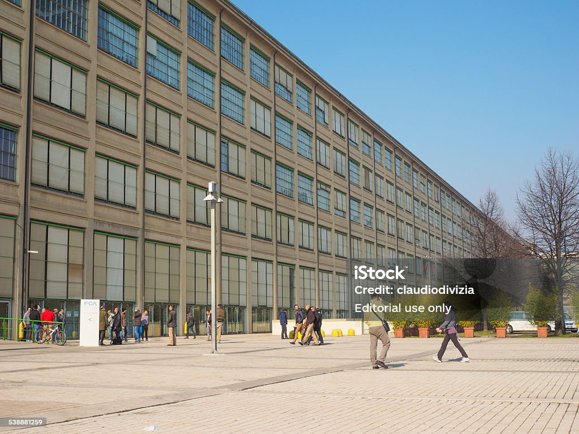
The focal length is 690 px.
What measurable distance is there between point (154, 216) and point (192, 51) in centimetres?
1310

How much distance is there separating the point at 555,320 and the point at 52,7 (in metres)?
33.8

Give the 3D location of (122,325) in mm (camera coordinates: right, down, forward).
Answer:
(-8424, 5478, 34969)

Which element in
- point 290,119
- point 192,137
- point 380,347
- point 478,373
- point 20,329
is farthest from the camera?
point 290,119

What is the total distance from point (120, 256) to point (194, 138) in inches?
472

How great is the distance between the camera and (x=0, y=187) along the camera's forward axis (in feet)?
108

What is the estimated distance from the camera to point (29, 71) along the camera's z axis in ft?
114

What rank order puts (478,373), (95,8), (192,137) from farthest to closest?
(192,137)
(95,8)
(478,373)

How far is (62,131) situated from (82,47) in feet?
17.7

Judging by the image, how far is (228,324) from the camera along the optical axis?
51.1 m

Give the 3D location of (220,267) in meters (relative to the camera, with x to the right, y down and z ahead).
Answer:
(-4.97, 3.62, 50.03)

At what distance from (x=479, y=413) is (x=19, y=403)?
22.2 ft

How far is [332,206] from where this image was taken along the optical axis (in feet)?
236

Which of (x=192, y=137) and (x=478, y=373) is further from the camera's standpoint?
(x=192, y=137)

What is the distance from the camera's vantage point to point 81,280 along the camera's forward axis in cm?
3712

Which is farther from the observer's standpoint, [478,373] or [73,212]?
[73,212]

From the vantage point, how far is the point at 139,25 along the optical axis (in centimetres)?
4353

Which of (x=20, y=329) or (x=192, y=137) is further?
(x=192, y=137)

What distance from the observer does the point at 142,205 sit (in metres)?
42.2

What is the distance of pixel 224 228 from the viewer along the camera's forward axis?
51219 mm

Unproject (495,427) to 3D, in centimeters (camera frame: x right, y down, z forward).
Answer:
(246, 252, 827)

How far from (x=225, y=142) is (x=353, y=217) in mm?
28203

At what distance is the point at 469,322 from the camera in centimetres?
4369
